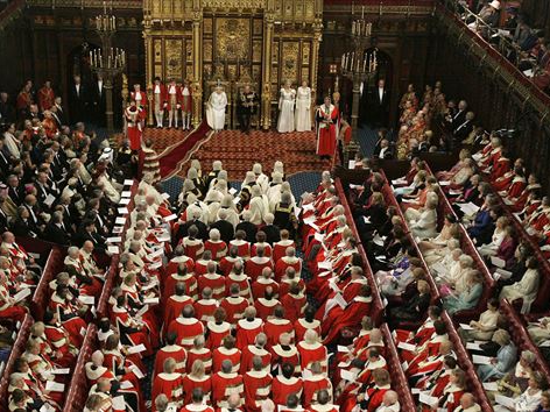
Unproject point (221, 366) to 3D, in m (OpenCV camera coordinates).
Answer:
(-0.82, 2.48, 14.45)

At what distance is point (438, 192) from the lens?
20346mm

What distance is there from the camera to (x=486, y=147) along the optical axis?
22498mm

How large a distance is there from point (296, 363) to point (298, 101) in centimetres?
1352

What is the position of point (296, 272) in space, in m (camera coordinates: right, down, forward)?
(0.42, 1.29, 18.03)

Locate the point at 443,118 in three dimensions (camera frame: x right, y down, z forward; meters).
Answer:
(4.63, -2.42, 25.82)

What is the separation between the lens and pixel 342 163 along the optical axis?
25082mm

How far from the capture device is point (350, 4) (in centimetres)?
2803

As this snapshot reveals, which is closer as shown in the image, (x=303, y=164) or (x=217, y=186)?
(x=217, y=186)

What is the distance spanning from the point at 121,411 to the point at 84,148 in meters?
10.8

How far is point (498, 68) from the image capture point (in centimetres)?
2291

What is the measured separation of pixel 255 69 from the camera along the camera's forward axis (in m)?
27.9

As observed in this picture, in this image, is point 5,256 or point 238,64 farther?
point 238,64

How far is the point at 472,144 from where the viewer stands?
2346 centimetres

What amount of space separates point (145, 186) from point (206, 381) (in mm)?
7346

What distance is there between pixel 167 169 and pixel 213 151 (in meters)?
1.59

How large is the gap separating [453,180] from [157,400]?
11090 millimetres

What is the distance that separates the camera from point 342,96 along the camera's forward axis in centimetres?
2899

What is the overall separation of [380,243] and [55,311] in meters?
6.91

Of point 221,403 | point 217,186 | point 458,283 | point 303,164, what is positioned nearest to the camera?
point 221,403

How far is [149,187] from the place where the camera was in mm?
20658

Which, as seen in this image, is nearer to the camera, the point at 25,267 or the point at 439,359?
the point at 439,359

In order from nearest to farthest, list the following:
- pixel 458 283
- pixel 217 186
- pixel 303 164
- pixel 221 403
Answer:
pixel 221 403 < pixel 458 283 < pixel 217 186 < pixel 303 164
